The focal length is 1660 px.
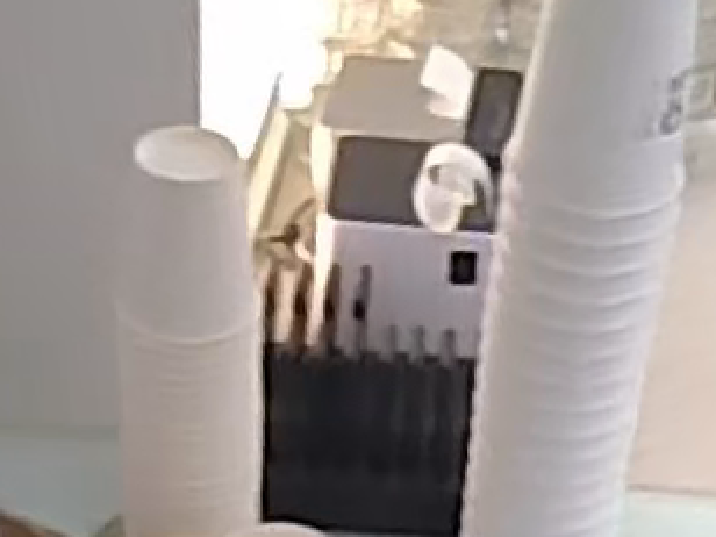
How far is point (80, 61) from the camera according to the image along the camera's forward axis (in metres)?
1.063

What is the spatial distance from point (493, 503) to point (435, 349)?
0.449ft

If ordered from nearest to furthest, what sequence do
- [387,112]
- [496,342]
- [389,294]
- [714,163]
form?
[496,342] < [389,294] < [387,112] < [714,163]

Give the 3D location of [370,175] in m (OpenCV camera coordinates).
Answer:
(0.009, -0.062, 1.112)

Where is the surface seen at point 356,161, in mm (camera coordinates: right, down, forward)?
(-1, -72, 1126)

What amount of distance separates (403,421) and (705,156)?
1.633 ft

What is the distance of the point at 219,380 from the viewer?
889mm

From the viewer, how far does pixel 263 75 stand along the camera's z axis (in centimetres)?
131.8

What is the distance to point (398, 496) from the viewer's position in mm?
1002

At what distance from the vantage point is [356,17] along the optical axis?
128.6 cm

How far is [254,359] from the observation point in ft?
2.918

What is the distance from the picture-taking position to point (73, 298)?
3.674ft

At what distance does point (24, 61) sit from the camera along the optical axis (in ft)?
3.492

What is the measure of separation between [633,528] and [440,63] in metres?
0.394

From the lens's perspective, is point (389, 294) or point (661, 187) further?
point (389, 294)

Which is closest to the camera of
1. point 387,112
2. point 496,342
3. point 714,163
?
point 496,342

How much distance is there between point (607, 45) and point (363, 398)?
344mm

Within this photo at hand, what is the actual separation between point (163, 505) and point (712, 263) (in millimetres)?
577

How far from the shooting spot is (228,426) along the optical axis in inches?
35.61

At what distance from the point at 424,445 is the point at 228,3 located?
1.576 ft

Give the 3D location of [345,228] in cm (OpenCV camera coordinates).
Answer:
(-0.8, -2.6, 107.3)

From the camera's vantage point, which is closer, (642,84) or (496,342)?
(642,84)

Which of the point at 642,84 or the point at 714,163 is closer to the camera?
the point at 642,84
